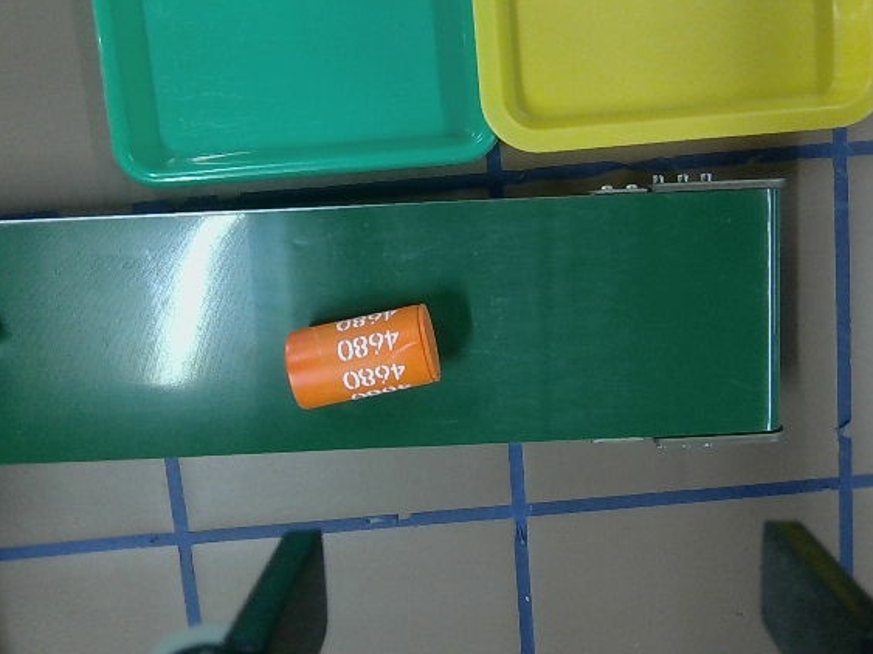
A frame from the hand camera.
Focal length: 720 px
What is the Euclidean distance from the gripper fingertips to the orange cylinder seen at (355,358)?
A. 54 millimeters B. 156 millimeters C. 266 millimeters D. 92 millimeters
C
